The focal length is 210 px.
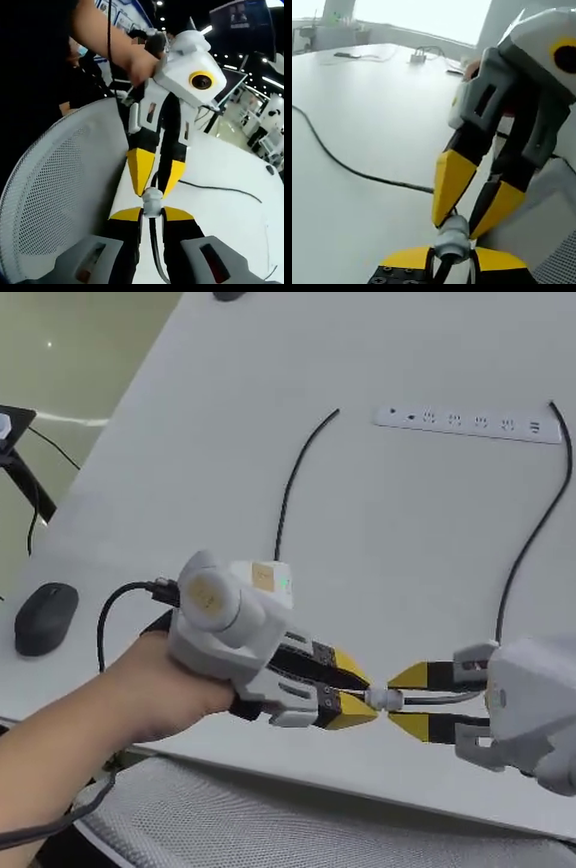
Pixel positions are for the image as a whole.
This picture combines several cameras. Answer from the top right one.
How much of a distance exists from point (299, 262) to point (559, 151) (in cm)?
287.5

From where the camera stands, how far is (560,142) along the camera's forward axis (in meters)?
2.348

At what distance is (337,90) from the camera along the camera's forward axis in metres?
0.672

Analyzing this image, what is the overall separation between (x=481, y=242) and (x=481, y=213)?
8.80 inches

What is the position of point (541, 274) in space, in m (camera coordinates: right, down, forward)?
(0.129, 0.161, 0.195)

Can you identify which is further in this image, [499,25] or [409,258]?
[499,25]

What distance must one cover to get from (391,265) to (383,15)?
10.154 ft

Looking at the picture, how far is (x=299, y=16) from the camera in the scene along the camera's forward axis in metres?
2.832

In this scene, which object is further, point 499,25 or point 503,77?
point 499,25

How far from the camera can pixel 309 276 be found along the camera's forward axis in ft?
0.606

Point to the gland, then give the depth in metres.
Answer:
(453, 237), 0.115 metres

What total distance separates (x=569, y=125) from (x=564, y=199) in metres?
2.491

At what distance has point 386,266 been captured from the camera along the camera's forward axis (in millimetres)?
84

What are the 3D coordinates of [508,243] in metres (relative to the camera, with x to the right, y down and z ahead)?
(0.112, 0.154, 0.280)

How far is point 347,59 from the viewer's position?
3.586 ft

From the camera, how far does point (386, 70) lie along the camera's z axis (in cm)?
102.3

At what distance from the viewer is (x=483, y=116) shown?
0.463 ft

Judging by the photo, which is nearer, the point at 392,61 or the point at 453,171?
the point at 453,171
